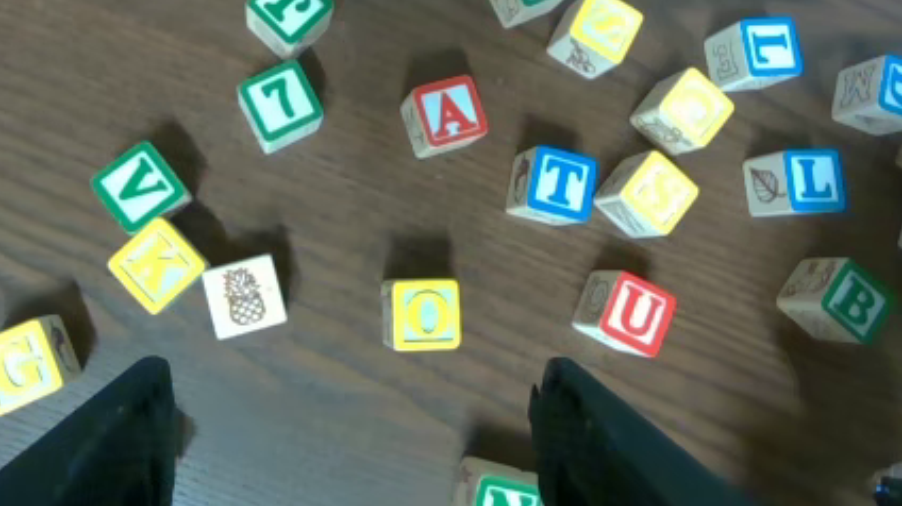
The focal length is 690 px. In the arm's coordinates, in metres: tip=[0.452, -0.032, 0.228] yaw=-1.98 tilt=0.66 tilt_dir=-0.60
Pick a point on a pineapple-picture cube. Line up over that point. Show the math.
Pineapple-picture cube: at (243, 290)
Spot straight below the gripper: (276, 324)
Error right in the image ≈ -0.014 m
Error up in the image ≈ 0.015 m
Image right, in the arm's axes = (cos(yaw), sin(yaw)) = (cos(-1.98), sin(-1.98)) = (-0.398, -0.917)
Image up, in the arm's axes = (-sin(yaw), cos(yaw)) = (0.917, -0.398)
Move = error right × image right + error up × image up = -0.014 × (-0.398, -0.917) + 0.015 × (0.917, -0.398) = (0.019, 0.007) m
New position = tip + move = (0.452, -0.032) + (0.019, 0.007) = (0.471, -0.025) m
Distance to move = √(0.019² + 0.007²) = 0.02025 m
Lined up before the move (within 0.02 m)? 0.02025 ≥ 0.02, so no
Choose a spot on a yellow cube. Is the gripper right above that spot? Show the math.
Yellow cube: at (422, 313)
Spot straight below the gripper: (276, 324)
Error right in the image ≈ 0.063 m
Error up in the image ≈ 0.006 m
Image right, in the arm's axes = (cos(yaw), sin(yaw)) = (cos(-1.98), sin(-1.98)) = (-0.398, -0.917)
Image up, in the arm's axes = (-sin(yaw), cos(yaw)) = (0.917, -0.398)
Move = error right × image right + error up × image up = 0.063 × (-0.398, -0.917) + 0.006 × (0.917, -0.398) = (-0.020, -0.060) m
New position = tip + move = (0.452, -0.032) + (-0.020, -0.060) = (0.432, -0.092) m
Distance to move = √((-0.020)² + (-0.060)²) = 0.063 m
Lined up (within 0.02 m)? 0.063 ≥ 0.02, so no
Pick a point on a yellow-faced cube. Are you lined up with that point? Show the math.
Yellow-faced cube: at (158, 266)
Spot straight below the gripper: (276, 324)
Error right in the image ≈ -0.050 m
Error up in the image ≈ 0.024 m
Image right, in the arm's axes = (cos(yaw), sin(yaw)) = (cos(-1.98), sin(-1.98)) = (-0.398, -0.917)
Image up, in the arm's axes = (-sin(yaw), cos(yaw)) = (0.917, -0.398)
Move = error right × image right + error up × image up = -0.050 × (-0.398, -0.917) + 0.024 × (0.917, -0.398) = (0.042, 0.036) m
New position = tip + move = (0.452, -0.032) + (0.042, 0.036) = (0.494, 0.004) m
Distance to move = √(0.042² + 0.036²) = 0.055 m
Lined up (within 0.02 m)? 0.055 ≥ 0.02, so no
